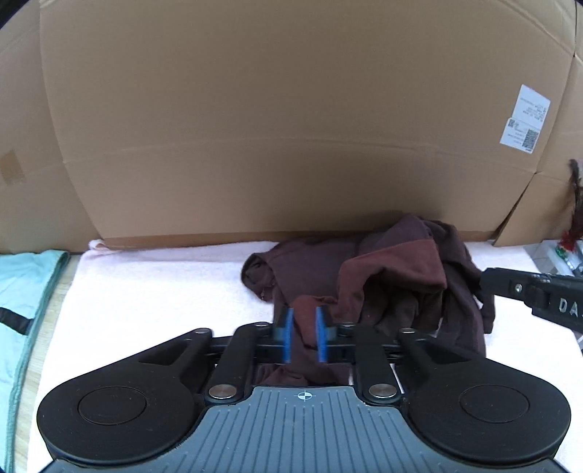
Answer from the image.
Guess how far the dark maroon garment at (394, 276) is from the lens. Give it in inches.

10.0 inches

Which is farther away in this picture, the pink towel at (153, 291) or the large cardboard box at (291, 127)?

the pink towel

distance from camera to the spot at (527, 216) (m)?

0.357 metres

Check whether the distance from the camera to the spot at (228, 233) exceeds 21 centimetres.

yep

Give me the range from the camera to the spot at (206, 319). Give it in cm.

30.0 centimetres

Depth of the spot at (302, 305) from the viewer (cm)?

27.2 centimetres

